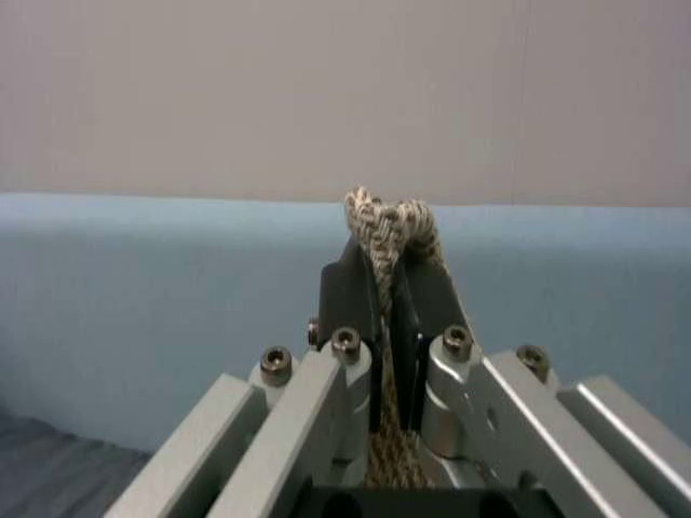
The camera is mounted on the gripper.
<question>Quick one: depth of the spot at pixel (300,40), in cm? Roughly is fine.</question>
<answer>Somewhere near 54 centimetres.</answer>
<question>Camera-to-spot at pixel (593,99) range, in cm? Roughly is fine.</question>
<answer>Looks like 49 centimetres.</answer>
<question>From the camera, how far is the spot at pixel (569,60), in cm? Roughly is fine.</question>
<answer>I'd say 48 centimetres.</answer>
<question>Could you tell me how far apart the spot at pixel (448,193) and the spot at pixel (300,40) really are, in cm? Roughly is fine.</question>
<answer>Around 30 centimetres, point to point.</answer>
<question>How far is the spot at pixel (42,326) away from the spot at pixel (490,131), in cm? Roughly is fine.</question>
<answer>Somewhere around 83 centimetres.</answer>
<question>Estimate depth: the spot at pixel (448,193). Use cm. Roughly is fine.</question>
<answer>It's about 57 centimetres away.</answer>
<question>Going by depth from the camera, is the spot at pixel (383,82) the nearer one relative to the spot at pixel (42,326)? Return a boolean.</question>
<answer>true</answer>
<question>From where this photo was taken, how far away is the spot at pixel (490,131), in cm? Roughly is fine.</question>
<answer>It's about 54 centimetres away.</answer>
